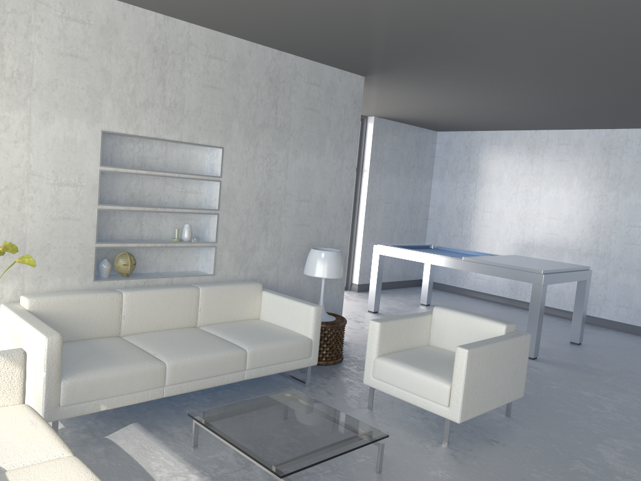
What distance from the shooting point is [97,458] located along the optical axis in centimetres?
275

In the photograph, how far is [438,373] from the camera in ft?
11.0

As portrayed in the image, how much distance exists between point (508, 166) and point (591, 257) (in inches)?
67.2

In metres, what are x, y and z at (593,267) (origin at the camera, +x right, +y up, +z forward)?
(3.51, -0.34, 7.14)

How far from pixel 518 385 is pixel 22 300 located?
123 inches

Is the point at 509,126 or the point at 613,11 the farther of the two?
the point at 509,126

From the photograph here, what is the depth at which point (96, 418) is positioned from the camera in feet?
10.5

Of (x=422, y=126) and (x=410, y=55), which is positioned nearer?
(x=410, y=55)

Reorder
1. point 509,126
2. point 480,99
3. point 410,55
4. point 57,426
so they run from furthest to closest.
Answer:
point 509,126 → point 480,99 → point 410,55 → point 57,426

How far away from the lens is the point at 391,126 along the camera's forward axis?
804 centimetres

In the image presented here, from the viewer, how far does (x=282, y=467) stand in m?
2.45

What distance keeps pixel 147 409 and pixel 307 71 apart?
116 inches

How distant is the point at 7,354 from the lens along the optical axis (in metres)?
2.41

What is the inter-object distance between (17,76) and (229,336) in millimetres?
2037

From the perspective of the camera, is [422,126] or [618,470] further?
[422,126]

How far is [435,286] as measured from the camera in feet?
29.1

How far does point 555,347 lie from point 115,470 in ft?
15.2

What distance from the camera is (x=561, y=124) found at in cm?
701

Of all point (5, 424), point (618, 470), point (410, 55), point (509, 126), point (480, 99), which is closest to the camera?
point (5, 424)

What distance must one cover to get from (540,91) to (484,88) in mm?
501

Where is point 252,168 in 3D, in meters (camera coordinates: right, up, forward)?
(-0.54, 0.57, 4.43)

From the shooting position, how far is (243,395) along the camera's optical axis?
3.74 m

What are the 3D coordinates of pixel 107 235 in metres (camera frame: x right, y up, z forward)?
(-1.50, 0.03, 3.91)
